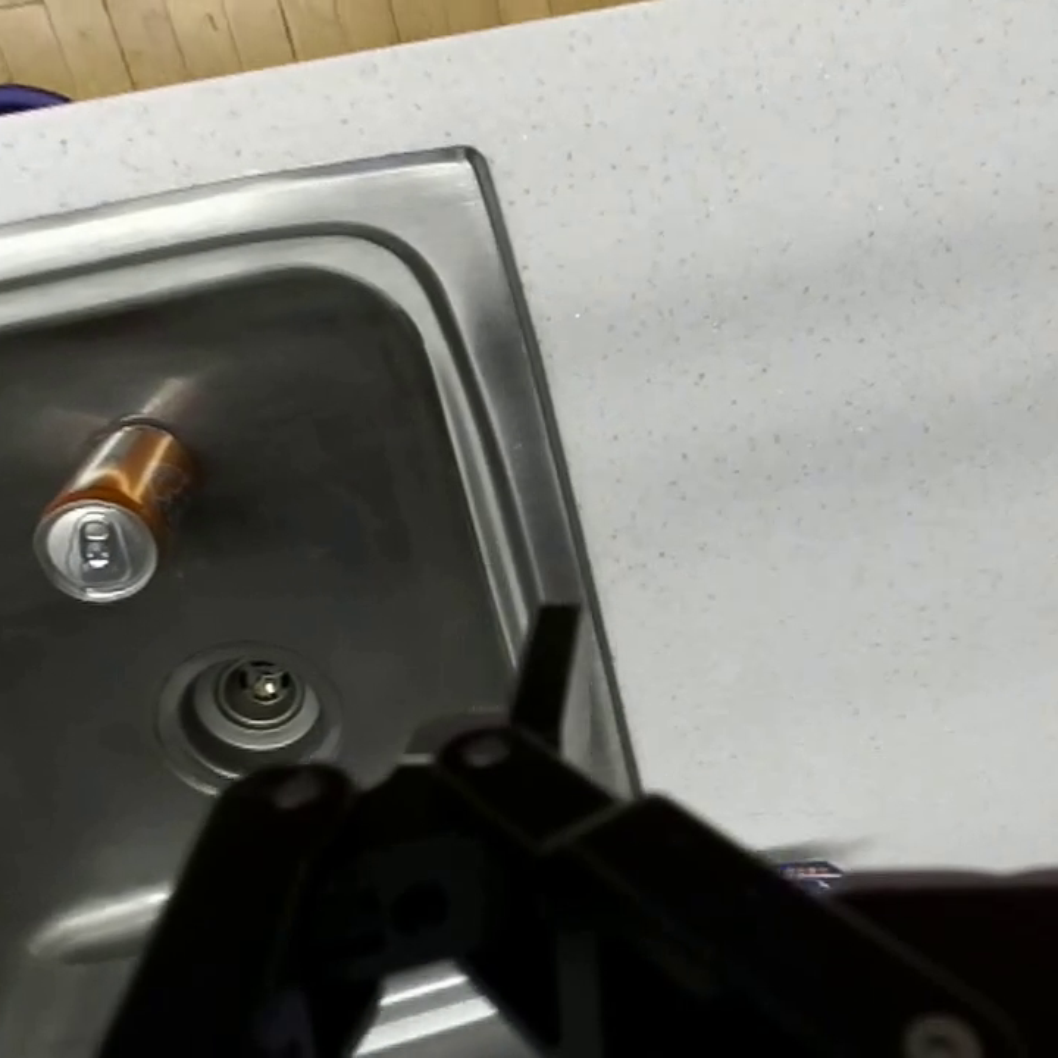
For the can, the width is 2 inches.
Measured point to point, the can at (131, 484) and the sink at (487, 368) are 8 inches apart.
